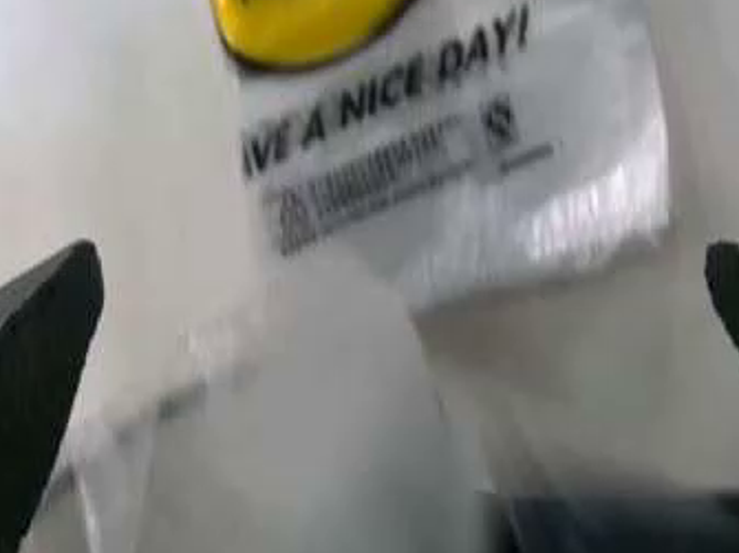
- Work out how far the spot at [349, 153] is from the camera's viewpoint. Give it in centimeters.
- Approximately 41.8 centimeters.
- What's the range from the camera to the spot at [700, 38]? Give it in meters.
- About 0.378 meters from the camera.
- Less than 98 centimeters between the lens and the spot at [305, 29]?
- Yes
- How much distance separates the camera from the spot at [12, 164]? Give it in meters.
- The spot at [12, 164] sits about 0.724 meters away.
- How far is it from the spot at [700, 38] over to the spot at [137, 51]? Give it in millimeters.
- 417 millimeters or so.
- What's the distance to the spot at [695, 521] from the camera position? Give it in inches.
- Looks like 18.9 inches.
